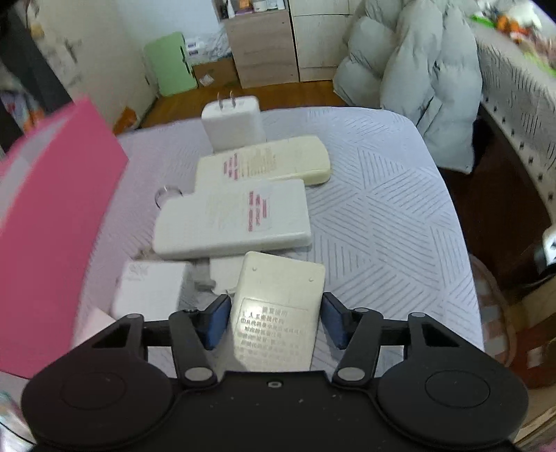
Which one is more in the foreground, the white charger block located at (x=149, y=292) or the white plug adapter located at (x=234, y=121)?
The white charger block, I think.

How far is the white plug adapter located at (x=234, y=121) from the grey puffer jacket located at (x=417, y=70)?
Estimated: 53.9 centimetres.

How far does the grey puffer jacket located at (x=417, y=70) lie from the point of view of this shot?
The depth is 45.2 centimetres.

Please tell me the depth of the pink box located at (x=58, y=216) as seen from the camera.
That's 17.8 centimetres.

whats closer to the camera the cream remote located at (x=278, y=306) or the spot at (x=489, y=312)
Looks like the cream remote located at (x=278, y=306).

